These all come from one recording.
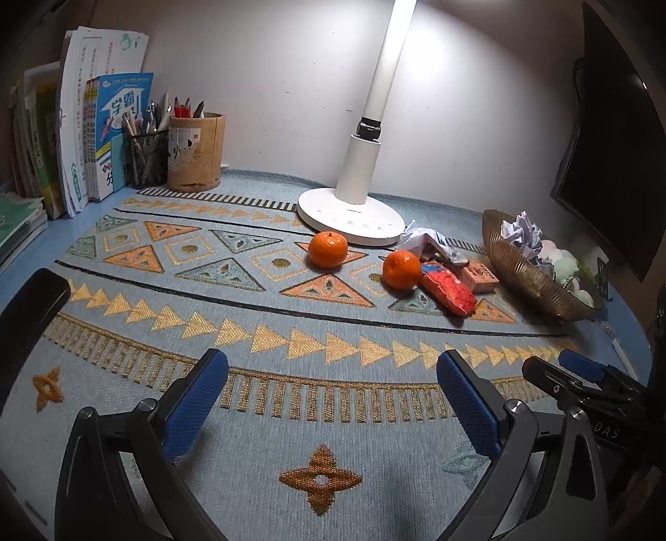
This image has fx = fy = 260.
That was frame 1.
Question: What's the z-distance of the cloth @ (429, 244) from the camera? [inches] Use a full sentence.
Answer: The cloth @ (429, 244) has a depth from the camera of 11.6 in.

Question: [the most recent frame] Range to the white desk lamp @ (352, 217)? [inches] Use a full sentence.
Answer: The camera's distance to the white desk lamp @ (352, 217) comes out to 13.2 in.

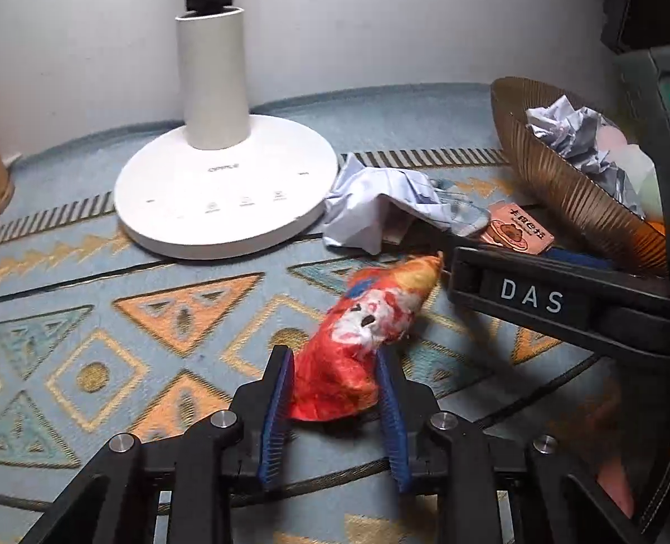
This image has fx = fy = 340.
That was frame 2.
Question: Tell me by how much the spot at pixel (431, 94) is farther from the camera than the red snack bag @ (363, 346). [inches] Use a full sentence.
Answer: The camera's distance to the spot at pixel (431, 94) is greater than its distance to the red snack bag @ (363, 346) by 8.0 in.

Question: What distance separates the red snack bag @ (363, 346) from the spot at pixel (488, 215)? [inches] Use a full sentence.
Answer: Measured point to point, the red snack bag @ (363, 346) and the spot at pixel (488, 215) are 4.9 in apart.

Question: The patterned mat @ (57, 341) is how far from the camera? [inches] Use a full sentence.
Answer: The distance between the lens and the patterned mat @ (57, 341) is 5.4 in.

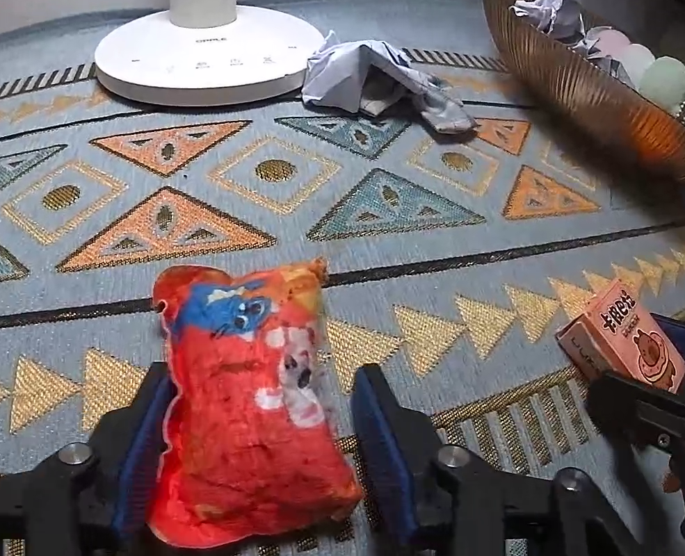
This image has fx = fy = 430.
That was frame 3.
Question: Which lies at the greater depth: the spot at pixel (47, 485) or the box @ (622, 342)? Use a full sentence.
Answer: Of the spot at pixel (47, 485) and the box @ (622, 342), the more remote from the camera is the box @ (622, 342).

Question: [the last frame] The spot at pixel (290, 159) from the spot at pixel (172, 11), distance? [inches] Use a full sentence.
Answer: The direct distance between the spot at pixel (290, 159) and the spot at pixel (172, 11) works out to 6.7 in.

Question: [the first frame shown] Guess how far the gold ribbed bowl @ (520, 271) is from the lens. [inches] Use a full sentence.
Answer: The range from the camera to the gold ribbed bowl @ (520, 271) is 10.1 in.

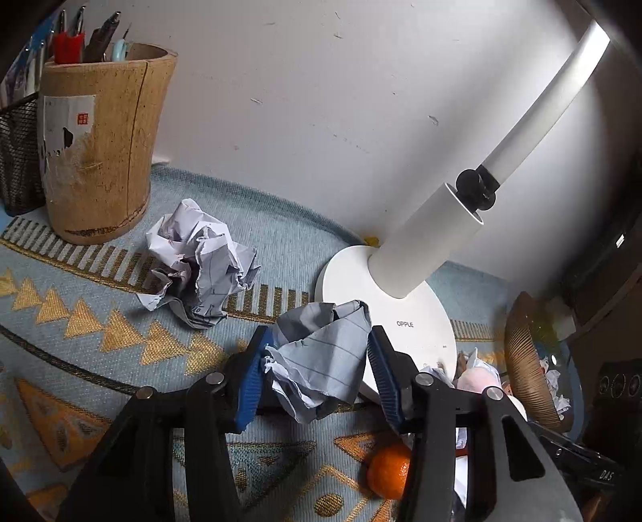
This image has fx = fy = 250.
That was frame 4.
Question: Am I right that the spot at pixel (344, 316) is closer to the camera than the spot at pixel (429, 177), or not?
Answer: Yes.

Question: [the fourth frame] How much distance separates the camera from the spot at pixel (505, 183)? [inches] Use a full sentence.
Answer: The range from the camera to the spot at pixel (505, 183) is 8.5 in.

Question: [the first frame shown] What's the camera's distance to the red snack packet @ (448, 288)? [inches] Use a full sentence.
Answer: The camera depth at the red snack packet @ (448, 288) is 9.7 in.

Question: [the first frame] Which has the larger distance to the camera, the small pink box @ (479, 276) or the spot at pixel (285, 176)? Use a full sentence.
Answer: Between the small pink box @ (479, 276) and the spot at pixel (285, 176), the object deeper in the scene is the spot at pixel (285, 176).

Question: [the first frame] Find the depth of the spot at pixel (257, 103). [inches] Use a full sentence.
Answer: The spot at pixel (257, 103) sits 13.5 in from the camera.

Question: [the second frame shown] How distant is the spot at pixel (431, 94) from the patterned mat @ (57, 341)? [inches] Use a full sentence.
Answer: The spot at pixel (431, 94) lies at a distance from the patterned mat @ (57, 341) of about 15.3 in.

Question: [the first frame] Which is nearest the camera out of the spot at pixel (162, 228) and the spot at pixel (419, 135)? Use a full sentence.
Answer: Between the spot at pixel (162, 228) and the spot at pixel (419, 135), the one closer to the camera is the spot at pixel (162, 228).

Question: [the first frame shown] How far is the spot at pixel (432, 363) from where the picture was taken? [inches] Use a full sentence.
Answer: Looking through the camera, the spot at pixel (432, 363) is about 7.5 in away.

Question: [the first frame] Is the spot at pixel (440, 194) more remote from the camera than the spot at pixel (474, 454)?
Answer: Yes.

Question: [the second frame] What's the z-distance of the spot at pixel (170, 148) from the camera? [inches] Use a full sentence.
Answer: The spot at pixel (170, 148) sits 9.0 in from the camera.

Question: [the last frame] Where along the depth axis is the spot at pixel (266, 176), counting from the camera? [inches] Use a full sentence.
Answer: The depth of the spot at pixel (266, 176) is 7.9 in.

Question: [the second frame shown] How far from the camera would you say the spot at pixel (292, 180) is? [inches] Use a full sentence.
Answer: The spot at pixel (292, 180) has a depth from the camera of 8.2 in.

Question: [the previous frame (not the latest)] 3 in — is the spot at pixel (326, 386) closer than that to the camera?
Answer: No.

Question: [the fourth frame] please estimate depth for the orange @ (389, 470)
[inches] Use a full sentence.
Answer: The picture puts the orange @ (389, 470) at a depth of 3.9 in.

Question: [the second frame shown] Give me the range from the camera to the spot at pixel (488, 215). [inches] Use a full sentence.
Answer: The depth of the spot at pixel (488, 215) is 7.5 in.

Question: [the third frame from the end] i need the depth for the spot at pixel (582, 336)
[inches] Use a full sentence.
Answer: Judging by eye, the spot at pixel (582, 336) is 3.0 in from the camera.

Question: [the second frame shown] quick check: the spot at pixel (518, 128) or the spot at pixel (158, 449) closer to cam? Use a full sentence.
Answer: Depth-wise, of the spot at pixel (518, 128) and the spot at pixel (158, 449), the nearer is the spot at pixel (158, 449).

